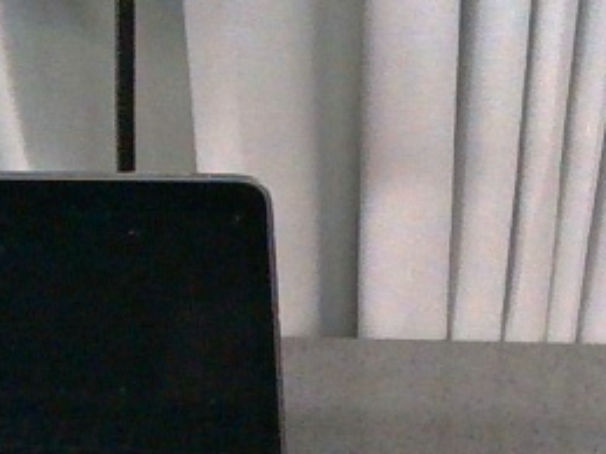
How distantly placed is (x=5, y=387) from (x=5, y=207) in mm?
84

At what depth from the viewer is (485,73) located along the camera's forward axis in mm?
532

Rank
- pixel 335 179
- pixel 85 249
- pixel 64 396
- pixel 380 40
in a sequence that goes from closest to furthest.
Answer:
pixel 85 249 → pixel 64 396 → pixel 380 40 → pixel 335 179

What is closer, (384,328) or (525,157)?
(525,157)

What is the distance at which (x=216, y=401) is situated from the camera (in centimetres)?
36.0

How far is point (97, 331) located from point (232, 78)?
24.1 centimetres

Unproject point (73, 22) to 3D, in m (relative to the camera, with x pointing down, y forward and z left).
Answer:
(-0.117, 0.565, 0.132)

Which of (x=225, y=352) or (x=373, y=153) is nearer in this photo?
(x=225, y=352)

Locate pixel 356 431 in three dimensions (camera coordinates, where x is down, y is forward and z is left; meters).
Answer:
(0.119, 0.533, -0.031)

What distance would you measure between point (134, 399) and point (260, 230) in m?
0.094

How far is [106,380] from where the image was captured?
0.360 m

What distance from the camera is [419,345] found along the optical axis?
2.025 feet

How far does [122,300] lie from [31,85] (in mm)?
272

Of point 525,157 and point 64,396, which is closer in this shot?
point 64,396

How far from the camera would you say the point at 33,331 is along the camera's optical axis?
0.349 metres

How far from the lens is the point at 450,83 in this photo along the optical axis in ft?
1.750

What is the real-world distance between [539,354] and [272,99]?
23.7 cm

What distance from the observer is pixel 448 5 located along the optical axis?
0.513 meters

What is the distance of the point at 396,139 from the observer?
55.8 centimetres

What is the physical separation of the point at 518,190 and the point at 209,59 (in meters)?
0.200

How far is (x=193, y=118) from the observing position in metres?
0.594

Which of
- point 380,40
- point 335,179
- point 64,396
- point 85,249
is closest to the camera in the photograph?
point 85,249

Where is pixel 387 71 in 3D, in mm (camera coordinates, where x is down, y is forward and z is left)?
(-88, 543, -49)
